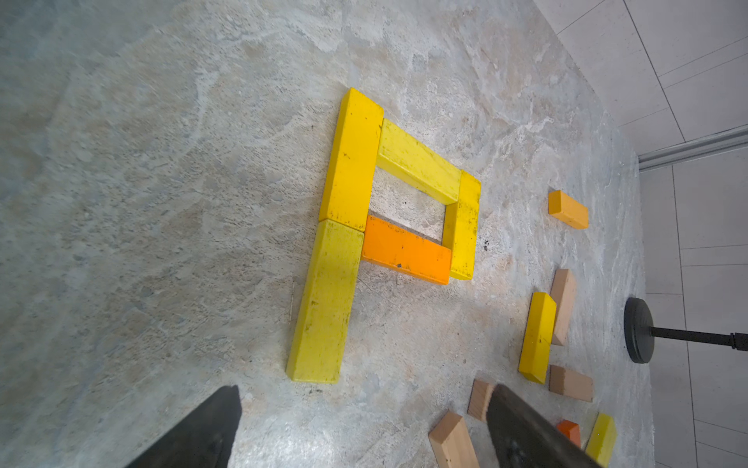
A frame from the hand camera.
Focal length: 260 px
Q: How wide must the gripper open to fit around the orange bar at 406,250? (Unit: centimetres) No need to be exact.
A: Probably around 3 centimetres.
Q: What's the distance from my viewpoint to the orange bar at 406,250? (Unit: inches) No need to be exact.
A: I'd estimate 7 inches.
